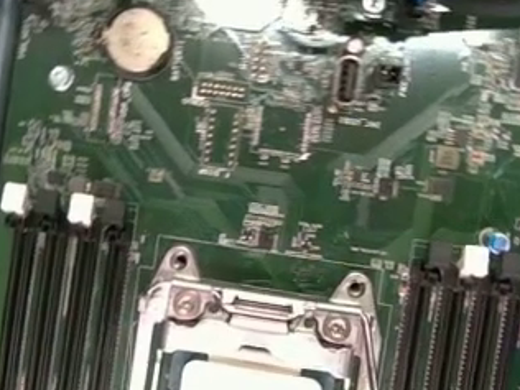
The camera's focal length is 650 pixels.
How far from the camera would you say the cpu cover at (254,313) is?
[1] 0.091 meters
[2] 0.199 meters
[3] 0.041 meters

2

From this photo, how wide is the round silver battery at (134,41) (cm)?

2.1 centimeters

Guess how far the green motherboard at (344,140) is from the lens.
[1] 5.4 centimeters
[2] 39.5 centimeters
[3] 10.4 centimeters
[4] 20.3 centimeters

4

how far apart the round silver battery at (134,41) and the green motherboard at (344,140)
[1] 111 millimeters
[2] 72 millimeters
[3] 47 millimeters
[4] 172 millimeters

2

